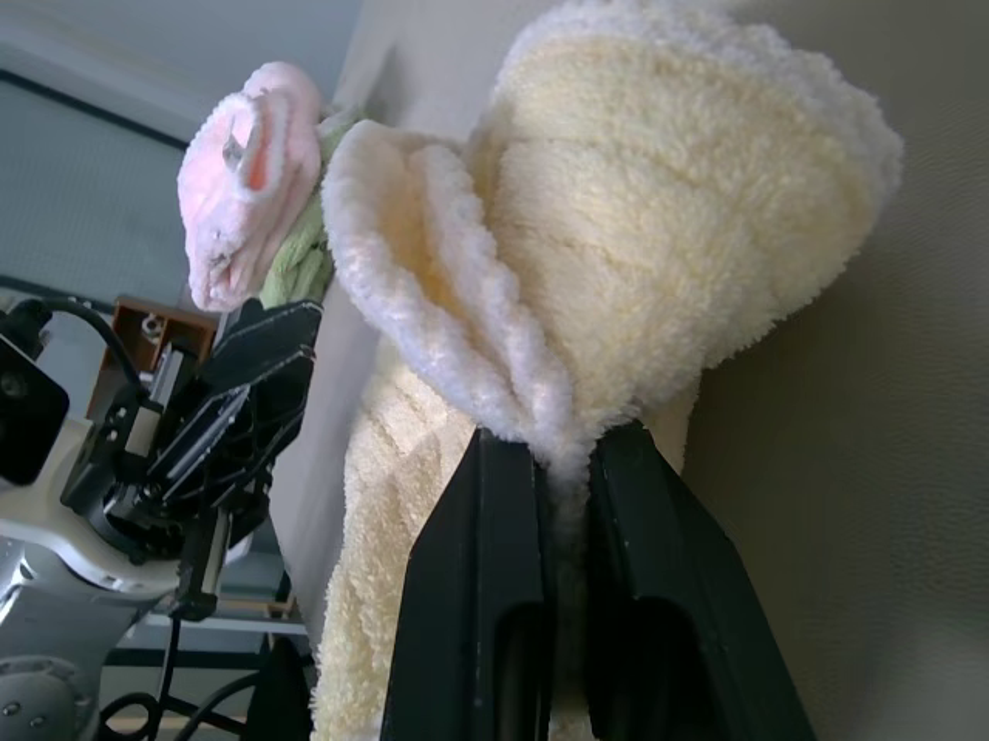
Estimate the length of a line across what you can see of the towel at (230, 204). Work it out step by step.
Real size ~ 16.7 cm
Edge pixels: (189, 280), (304, 72)
Size in the image = sqrt((304 - 189)**2 + (280 - 72)**2) = 238 px
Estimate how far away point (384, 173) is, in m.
0.088
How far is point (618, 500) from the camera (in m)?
0.063
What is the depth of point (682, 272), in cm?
7.1
